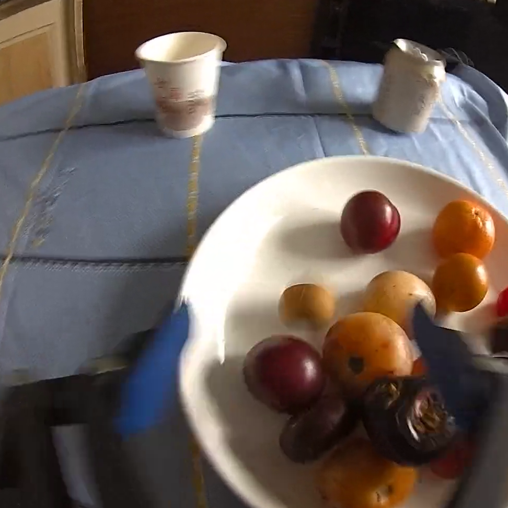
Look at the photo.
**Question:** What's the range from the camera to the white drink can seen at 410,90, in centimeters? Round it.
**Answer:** It's roughly 29 centimeters from the lens.

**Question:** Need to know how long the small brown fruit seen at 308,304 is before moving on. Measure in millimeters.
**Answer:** Maybe 32 millimeters.

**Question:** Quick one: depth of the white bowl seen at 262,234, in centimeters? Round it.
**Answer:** Close to 20 centimeters.

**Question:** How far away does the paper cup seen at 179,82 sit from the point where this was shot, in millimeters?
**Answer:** Roughly 233 millimeters from the viewpoint.

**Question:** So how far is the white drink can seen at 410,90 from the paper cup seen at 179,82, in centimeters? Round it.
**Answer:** Approximately 21 centimeters.

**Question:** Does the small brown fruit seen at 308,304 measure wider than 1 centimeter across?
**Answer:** yep

